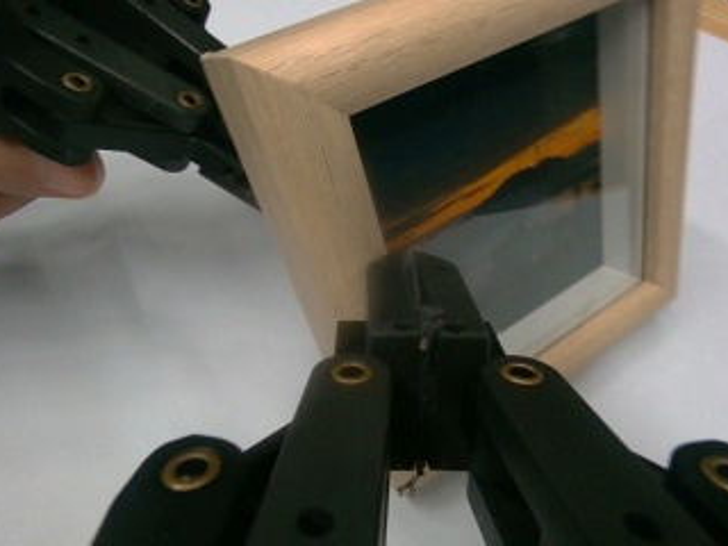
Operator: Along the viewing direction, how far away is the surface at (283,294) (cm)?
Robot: The depth is 20cm.
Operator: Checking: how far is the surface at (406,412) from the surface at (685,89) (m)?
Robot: Around 0.14m, point to point.
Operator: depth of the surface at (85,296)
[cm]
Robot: The depth is 20cm.
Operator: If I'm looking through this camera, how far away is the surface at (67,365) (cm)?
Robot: I'd say 18cm.
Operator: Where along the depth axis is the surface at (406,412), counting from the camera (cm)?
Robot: 8cm from the camera.
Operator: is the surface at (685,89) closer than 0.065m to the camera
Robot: no
